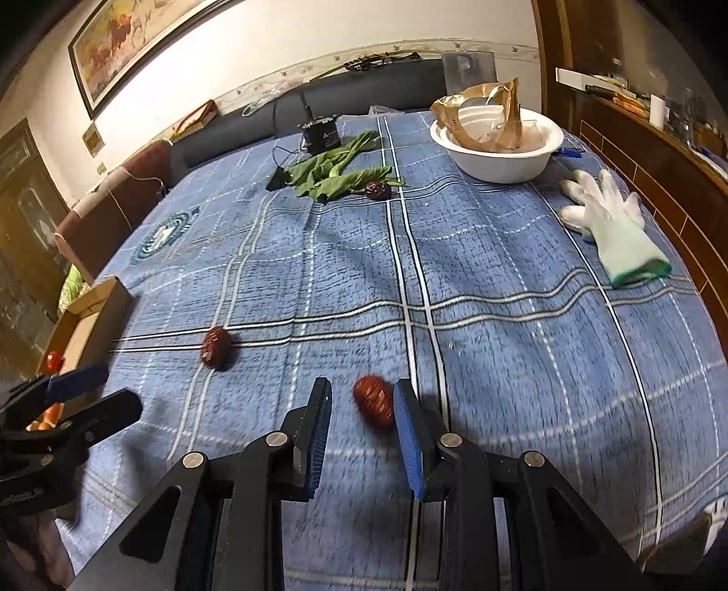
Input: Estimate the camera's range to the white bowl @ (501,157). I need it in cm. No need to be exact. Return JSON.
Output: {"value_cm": 19}
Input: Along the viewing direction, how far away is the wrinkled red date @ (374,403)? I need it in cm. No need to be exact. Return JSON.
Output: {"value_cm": 13}
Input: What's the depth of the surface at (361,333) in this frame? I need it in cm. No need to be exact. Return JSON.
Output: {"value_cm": 17}
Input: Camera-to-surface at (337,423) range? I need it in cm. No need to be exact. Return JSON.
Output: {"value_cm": 14}
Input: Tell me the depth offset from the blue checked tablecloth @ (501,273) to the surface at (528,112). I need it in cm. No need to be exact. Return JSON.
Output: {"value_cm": 5}
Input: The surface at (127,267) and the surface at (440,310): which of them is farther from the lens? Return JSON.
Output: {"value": "surface at (127,267)"}
